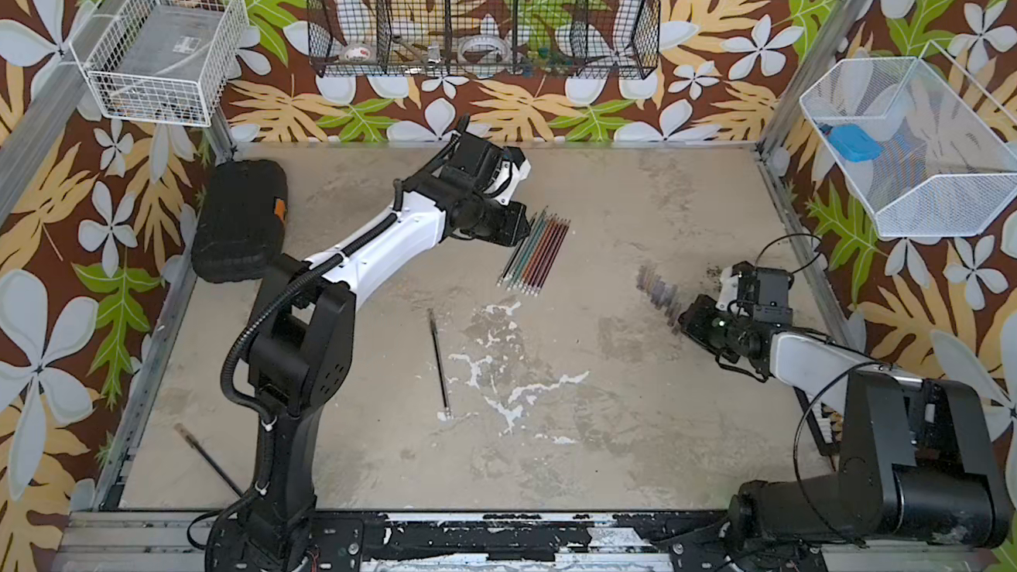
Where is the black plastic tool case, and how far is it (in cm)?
(241, 225), 101.9 cm
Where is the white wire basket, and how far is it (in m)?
(149, 69), 0.830 m
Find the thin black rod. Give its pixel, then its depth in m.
(193, 443), 0.841 m
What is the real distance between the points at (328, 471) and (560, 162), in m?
0.737
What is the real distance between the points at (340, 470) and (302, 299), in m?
0.386
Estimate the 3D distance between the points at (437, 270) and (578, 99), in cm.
46.4
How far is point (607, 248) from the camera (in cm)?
106.8
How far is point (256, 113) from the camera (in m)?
1.206
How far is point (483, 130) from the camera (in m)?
1.244
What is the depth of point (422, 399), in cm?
89.4
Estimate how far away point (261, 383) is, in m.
0.564
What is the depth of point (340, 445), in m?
0.843
